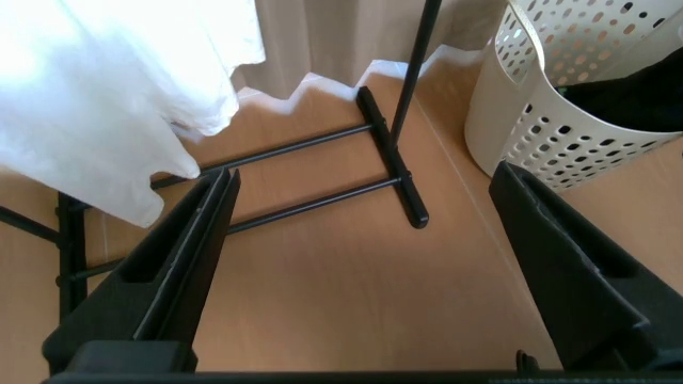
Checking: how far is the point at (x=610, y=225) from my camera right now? 32 in
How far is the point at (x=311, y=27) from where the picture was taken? 32 in
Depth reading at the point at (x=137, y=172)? 18 in
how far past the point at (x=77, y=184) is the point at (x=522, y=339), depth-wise 12 in
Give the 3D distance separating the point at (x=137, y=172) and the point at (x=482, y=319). 27 in
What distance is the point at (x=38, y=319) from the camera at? 29 in
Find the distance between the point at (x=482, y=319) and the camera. 28 in
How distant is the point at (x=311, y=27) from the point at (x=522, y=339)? 32 in
